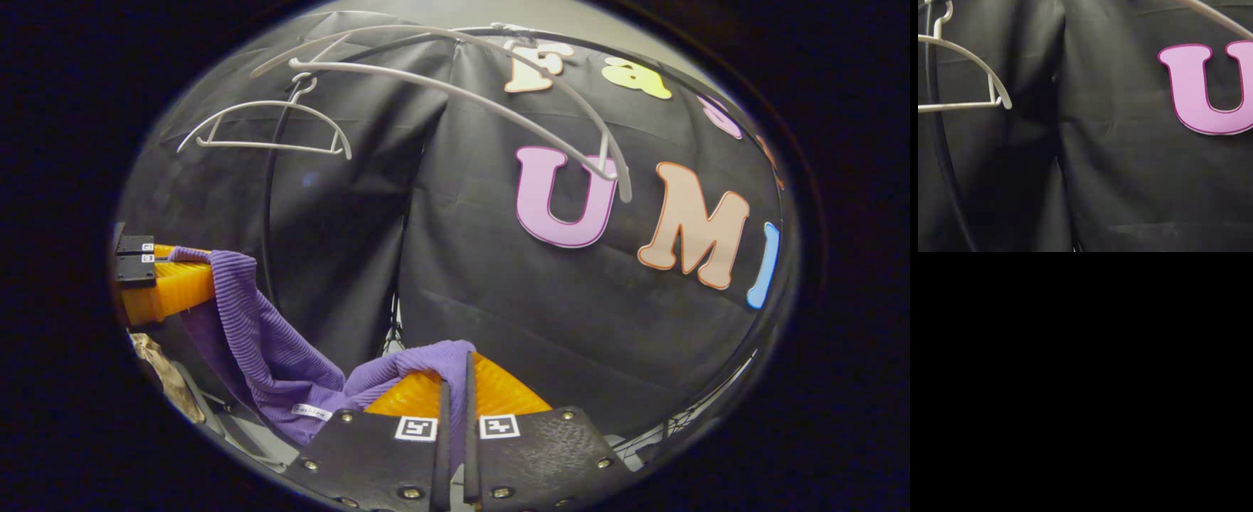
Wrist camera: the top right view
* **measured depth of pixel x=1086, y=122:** 28.6 inches
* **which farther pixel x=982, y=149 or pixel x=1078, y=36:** Pixel x=1078, y=36
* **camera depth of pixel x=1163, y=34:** 25.8 inches
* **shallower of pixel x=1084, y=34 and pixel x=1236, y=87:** Pixel x=1236, y=87
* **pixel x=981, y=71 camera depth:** 20.6 inches
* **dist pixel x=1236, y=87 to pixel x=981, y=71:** 23.9 inches
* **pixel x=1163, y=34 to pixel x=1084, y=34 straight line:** 9.5 inches
